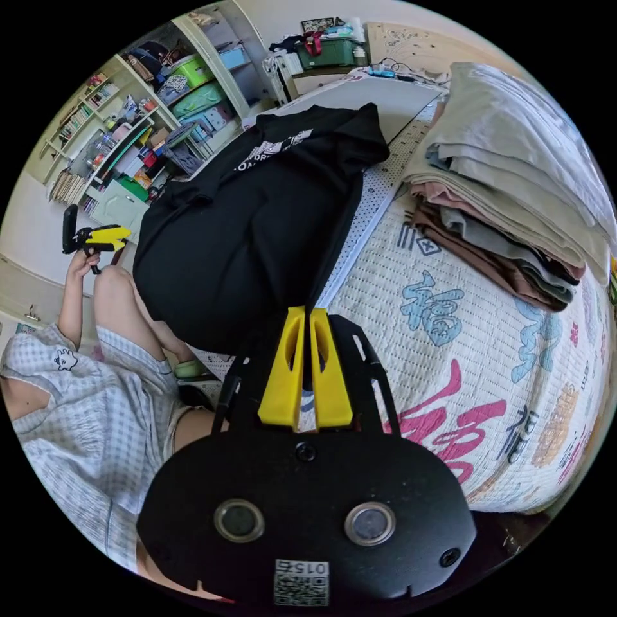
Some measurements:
Query: I need the actual distance from the point at [291, 214] to the point at [237, 268], not the on-screen one. Give it in centimetres.
Result: 14.9
Query: Identify whichever of the point at [406, 380] and the point at [237, 268] lies farther from the camera.
Result: point at [237, 268]
Query: in the picture how much farther away the point at [230, 202] is than the point at [342, 183]
Give it in centimetres.
Result: 5.0
Query: Is the camera closer to the point at [214, 216] than to the point at [379, 272]? Reply YES or NO.
Result: NO
Query: What's the range from the camera to the point at [291, 214] in centimetres?
Result: 32.4
Query: Calculate the distance from the point at [230, 202] to the point at [342, 183]. Give it in centimetres.
Result: 26.0
